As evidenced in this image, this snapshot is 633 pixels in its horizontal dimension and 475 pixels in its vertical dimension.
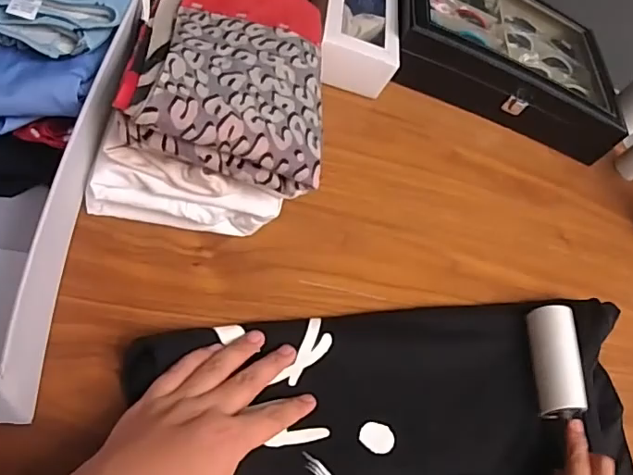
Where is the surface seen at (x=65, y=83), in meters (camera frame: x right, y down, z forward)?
(-0.185, -0.121, 0.381)

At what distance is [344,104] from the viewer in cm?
62.7

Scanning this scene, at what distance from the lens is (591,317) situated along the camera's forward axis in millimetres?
529

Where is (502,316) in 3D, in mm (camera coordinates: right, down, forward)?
(180, 74, 529)

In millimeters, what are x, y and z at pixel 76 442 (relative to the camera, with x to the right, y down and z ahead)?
(-173, 133, 356)

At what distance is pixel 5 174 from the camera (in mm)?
472

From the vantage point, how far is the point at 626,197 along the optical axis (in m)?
0.762

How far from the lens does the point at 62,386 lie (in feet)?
1.214

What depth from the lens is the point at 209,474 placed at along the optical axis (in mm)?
315

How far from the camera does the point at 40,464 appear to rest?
338mm

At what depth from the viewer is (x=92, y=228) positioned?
0.444m

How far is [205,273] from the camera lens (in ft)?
1.513
